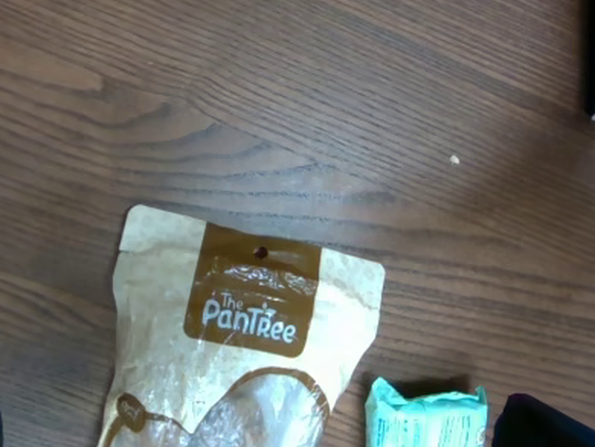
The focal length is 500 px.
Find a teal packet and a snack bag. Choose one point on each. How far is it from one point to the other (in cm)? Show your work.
Teal packet: pixel (424, 430), depth ≈ 28.8 cm
Snack bag: pixel (249, 308), depth ≈ 27.0 cm
Difference across the image ≈ 12.7 cm
Depth difference = 28.8 - 27.0 = 1.8 cm
Total distance = √(difference across the image² + depth difference²) = √(12.7² + 1.8²) = 12.8 cm
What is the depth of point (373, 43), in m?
0.300
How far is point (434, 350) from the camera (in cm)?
31.8
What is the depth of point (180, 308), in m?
0.265
